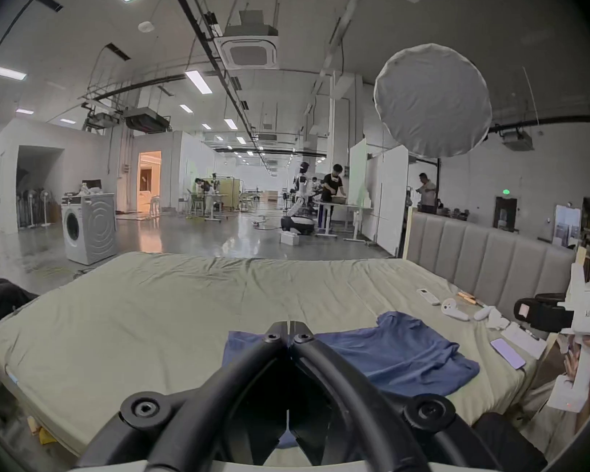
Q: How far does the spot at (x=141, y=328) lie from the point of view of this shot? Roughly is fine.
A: 18 inches.
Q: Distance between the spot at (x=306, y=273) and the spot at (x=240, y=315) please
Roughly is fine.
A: 19 inches.
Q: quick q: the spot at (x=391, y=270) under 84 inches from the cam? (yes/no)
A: Yes.
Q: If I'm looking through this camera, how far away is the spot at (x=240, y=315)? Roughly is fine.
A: 25 inches.
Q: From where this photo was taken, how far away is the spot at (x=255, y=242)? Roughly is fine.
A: 145 inches.
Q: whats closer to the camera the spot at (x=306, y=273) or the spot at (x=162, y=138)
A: The spot at (x=306, y=273).
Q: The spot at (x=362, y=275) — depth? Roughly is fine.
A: 42 inches.
